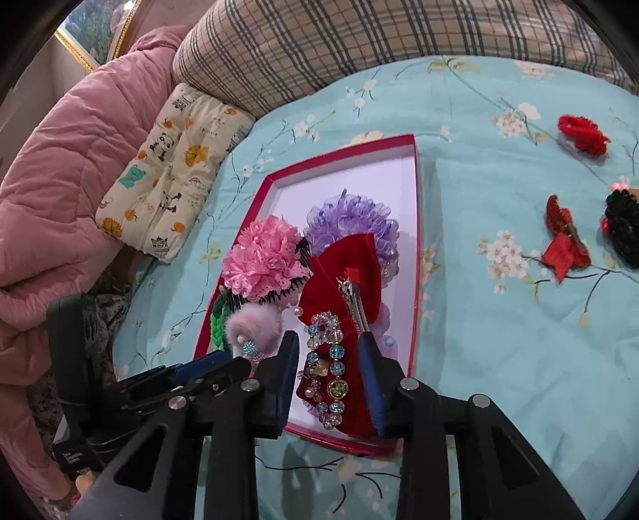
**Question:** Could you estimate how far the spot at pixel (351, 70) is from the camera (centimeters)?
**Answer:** 34.0

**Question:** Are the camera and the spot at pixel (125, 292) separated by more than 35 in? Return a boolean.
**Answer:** False

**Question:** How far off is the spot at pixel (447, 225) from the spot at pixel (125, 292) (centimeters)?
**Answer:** 72.4

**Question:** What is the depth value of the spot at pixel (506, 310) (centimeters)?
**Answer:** 13.6

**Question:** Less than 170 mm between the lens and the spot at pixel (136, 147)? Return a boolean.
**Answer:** False

